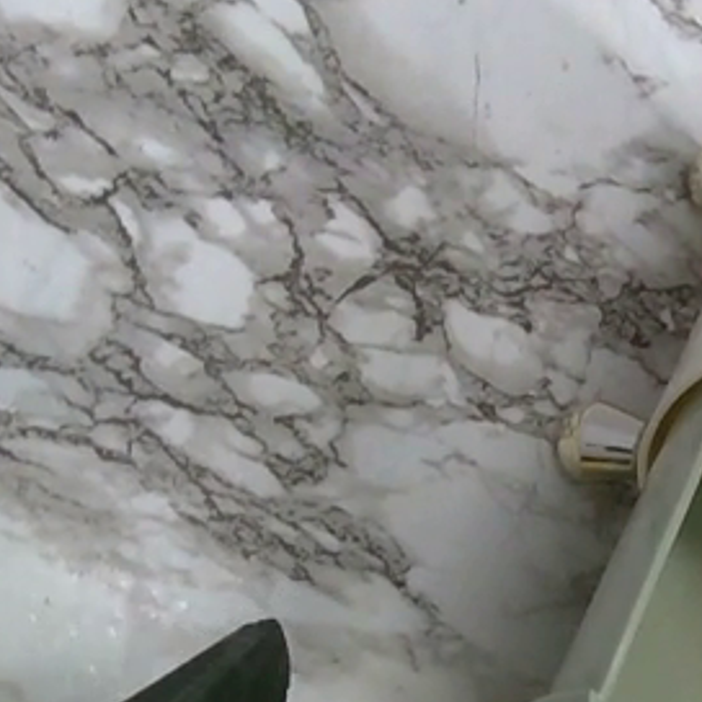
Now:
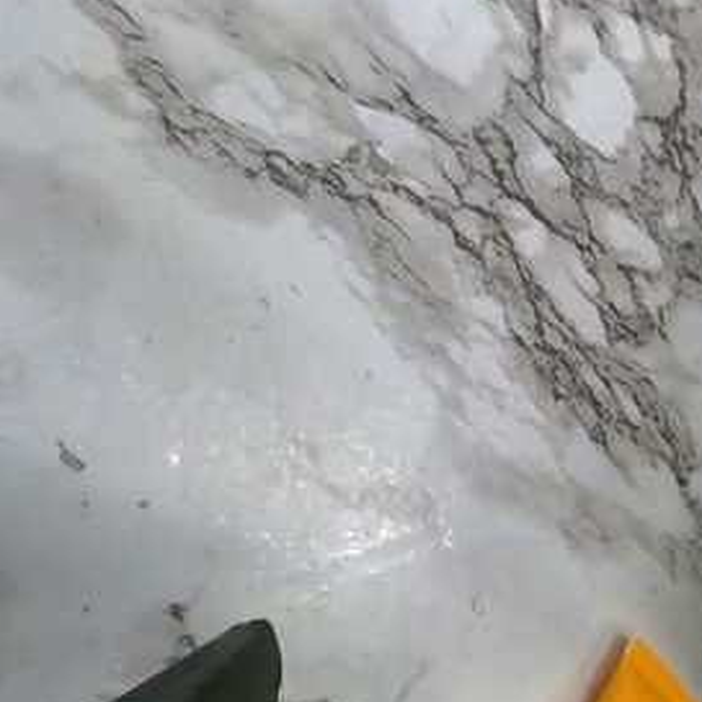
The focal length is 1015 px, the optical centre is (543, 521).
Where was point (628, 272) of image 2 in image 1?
[287, 421]
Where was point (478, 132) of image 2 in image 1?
[94, 354]
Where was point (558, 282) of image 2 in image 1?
[217, 455]
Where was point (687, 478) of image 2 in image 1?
[404, 579]
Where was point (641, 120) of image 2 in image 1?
[260, 283]
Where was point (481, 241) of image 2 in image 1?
[126, 447]
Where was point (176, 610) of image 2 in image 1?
out of view
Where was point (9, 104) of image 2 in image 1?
out of view
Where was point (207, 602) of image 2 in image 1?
out of view
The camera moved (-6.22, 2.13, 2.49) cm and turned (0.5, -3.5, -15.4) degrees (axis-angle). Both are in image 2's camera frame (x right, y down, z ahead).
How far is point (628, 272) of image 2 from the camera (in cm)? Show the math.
Same point in image 1: (287, 421)
Lens distortion: small
Without the rotation = (287, 421) rotated by (-0.5, 3.5, 15.4) degrees = (385, 376)
Parallax in x = 385 - 628 = -243 px
Pixels from centre = 385 - 543 = -158 px
Depth = (focal length · move right - pixels from centre · move ahead) / parallax = (1015 · (-6.22) - (-158) · 2.49) / (-243) = (-6313.3 - (-393.42)) / (-243) = -5919.88 / (-243) = 24.4 cm
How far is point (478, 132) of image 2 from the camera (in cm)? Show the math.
Same point in image 1: (94, 354)
Lens distortion: small
Without the rotation = (94, 354) rotated by (-0.5, 3.5, 15.4) degrees = (223, 264)
Parallax in x = 223 - 478 = -255 px
Pixels from centre = 223 - 543 = -320 px
Depth = (focal length · move right - pixels from centre · move ahead) / parallax = (1015 · (-6.22) - (-320) · 2.49) / (-255) = (-6313.3 - (-796.8)) / (-255) = -5516.5 / (-255) = 21.6 cm
